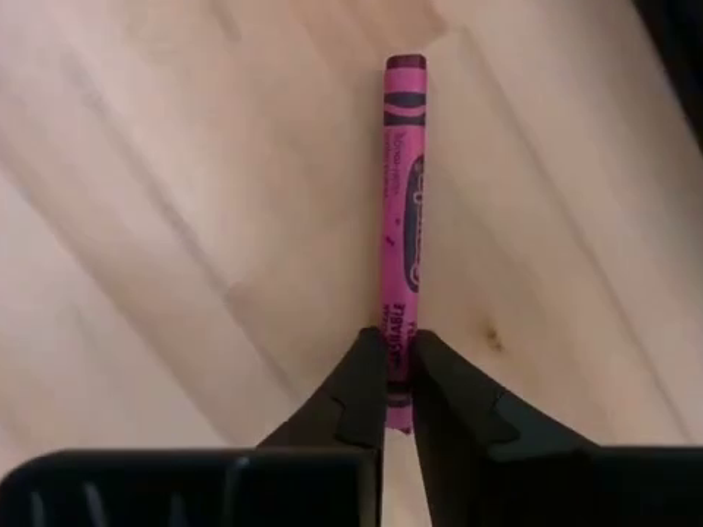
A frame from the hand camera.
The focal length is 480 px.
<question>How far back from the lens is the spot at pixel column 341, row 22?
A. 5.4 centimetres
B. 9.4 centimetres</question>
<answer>B</answer>
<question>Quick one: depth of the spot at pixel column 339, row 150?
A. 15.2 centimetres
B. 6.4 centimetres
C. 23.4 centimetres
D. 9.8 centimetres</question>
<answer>D</answer>
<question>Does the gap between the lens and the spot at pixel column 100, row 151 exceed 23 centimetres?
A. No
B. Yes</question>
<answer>A</answer>
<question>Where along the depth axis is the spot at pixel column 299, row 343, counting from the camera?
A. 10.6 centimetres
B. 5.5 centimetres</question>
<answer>A</answer>
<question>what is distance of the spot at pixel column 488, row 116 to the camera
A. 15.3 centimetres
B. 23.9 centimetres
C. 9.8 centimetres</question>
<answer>C</answer>
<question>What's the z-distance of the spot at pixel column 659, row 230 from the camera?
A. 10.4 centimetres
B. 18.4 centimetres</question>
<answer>A</answer>
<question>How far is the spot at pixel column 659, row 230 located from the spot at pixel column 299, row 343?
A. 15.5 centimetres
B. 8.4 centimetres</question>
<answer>B</answer>
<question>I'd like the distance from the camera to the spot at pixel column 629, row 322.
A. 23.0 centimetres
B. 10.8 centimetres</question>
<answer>B</answer>
